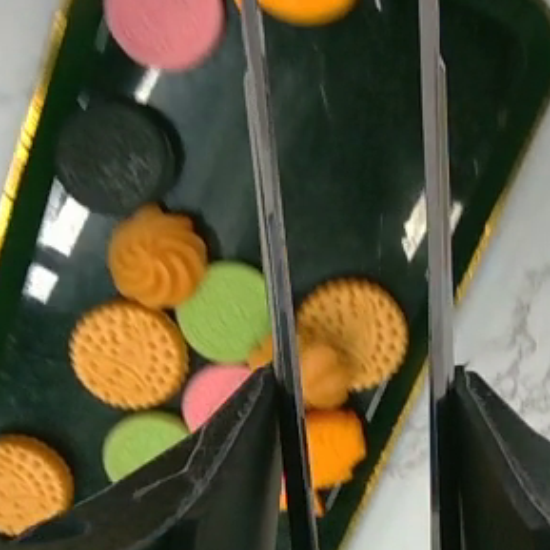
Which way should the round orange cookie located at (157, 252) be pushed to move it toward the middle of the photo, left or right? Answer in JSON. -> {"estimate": "right"}
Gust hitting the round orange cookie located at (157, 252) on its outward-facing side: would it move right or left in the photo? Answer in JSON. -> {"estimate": "right"}
